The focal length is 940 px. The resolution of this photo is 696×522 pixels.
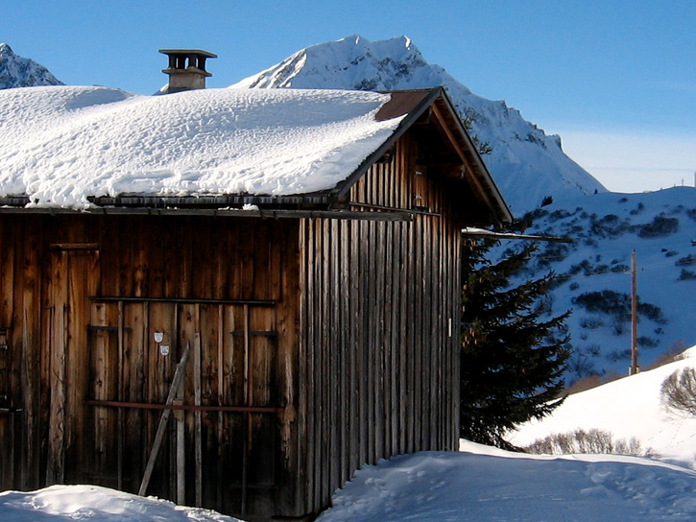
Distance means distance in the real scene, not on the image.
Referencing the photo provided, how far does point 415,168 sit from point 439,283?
182 cm

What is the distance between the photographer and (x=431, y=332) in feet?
40.6

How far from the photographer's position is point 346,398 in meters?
9.82

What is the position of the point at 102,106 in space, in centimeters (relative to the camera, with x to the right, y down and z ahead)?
(-286, -182, 1141)

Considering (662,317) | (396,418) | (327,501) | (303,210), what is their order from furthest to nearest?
1. (662,317)
2. (396,418)
3. (327,501)
4. (303,210)

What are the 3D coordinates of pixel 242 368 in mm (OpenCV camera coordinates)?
(-978, 1021, 9061)

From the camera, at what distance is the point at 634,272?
33288 mm

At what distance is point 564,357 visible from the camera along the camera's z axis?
67.2ft

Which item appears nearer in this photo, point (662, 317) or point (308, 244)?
point (308, 244)

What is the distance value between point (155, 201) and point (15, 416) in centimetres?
306

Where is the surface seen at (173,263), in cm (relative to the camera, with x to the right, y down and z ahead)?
(-167, 2, 933)

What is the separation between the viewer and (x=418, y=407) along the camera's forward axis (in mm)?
11893

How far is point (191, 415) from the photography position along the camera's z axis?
9259 millimetres

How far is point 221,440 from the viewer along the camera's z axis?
30.0 feet

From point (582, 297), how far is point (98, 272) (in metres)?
54.4

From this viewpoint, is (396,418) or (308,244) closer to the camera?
(308,244)

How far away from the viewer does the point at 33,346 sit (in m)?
9.90

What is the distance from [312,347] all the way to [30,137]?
3.92m

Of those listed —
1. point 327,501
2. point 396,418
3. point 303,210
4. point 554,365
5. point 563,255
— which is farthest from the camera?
point 563,255

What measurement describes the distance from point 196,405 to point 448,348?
480 cm

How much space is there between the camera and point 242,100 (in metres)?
10.7

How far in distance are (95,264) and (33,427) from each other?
1.81m
